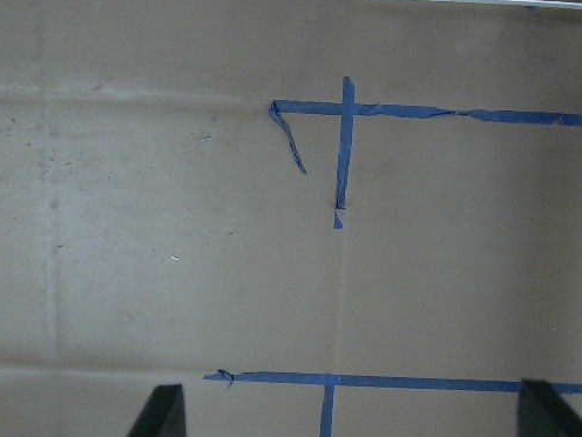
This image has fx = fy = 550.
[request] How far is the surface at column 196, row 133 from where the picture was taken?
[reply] 18.0 inches
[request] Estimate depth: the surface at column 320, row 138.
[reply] 17.9 inches
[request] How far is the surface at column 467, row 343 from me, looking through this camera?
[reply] 19.1 inches
